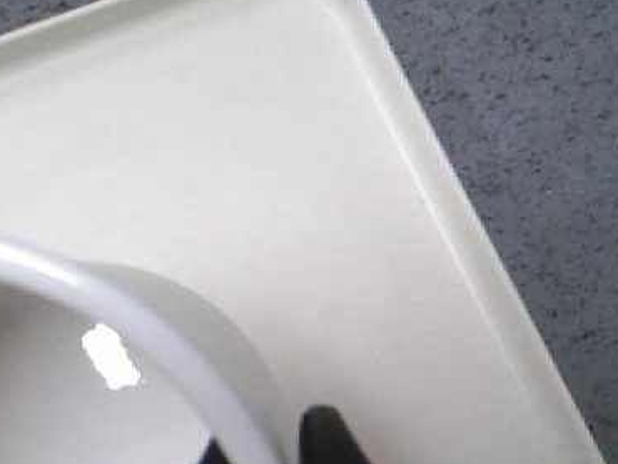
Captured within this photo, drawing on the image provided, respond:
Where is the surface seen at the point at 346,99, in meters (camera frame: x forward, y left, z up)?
(0.287, -0.013, 0.046)

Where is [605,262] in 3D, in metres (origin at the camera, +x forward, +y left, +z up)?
(0.280, -0.099, -0.010)

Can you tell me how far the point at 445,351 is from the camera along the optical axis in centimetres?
26.6

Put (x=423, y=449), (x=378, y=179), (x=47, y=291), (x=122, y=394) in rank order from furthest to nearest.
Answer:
1. (x=378, y=179)
2. (x=423, y=449)
3. (x=122, y=394)
4. (x=47, y=291)

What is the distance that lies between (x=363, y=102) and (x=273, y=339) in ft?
0.289

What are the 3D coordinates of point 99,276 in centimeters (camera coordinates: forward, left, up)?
(8.7, 2.2, -0.5)

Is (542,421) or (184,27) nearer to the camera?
(542,421)

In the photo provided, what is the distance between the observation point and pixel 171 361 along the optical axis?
8.7 cm

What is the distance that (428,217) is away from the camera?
277mm

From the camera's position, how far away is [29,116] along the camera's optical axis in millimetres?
278

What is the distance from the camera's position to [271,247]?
271 mm

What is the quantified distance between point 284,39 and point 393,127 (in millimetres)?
50

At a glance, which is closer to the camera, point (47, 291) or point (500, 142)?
point (47, 291)

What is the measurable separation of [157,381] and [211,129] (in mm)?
127

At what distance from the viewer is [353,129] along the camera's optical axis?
11.17 inches

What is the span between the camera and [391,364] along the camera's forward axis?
0.865 feet

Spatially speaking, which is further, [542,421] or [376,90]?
[376,90]

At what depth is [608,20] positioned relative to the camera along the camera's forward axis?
0.305 m

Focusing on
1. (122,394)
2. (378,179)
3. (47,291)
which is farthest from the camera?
(378,179)

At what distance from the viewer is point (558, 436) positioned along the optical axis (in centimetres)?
25.7

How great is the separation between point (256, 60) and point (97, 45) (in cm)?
5.5

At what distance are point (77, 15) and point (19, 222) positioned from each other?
0.072 m
